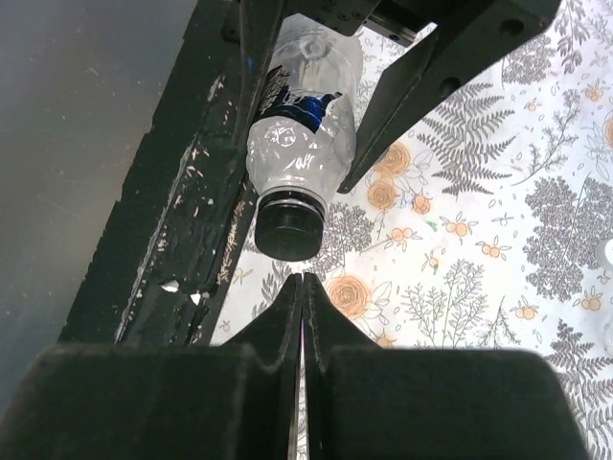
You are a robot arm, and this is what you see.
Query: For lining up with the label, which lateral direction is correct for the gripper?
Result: Left
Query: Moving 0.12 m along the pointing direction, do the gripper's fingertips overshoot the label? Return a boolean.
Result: True
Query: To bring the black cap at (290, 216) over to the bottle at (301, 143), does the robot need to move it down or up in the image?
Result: Up
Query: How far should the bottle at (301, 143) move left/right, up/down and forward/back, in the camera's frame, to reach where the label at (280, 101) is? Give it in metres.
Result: 0.01 m to the left, 0.02 m up, 0.01 m forward
